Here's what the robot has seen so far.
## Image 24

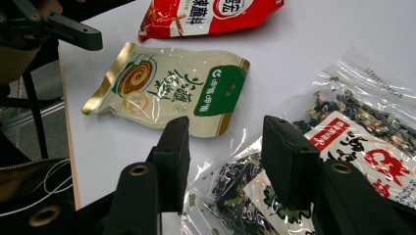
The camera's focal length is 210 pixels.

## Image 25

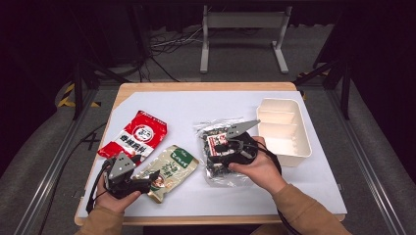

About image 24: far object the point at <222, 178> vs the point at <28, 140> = the point at <28, 140>
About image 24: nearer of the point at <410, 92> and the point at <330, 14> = the point at <410, 92>
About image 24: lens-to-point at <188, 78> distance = 26 cm
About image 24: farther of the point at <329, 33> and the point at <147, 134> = the point at <329, 33>
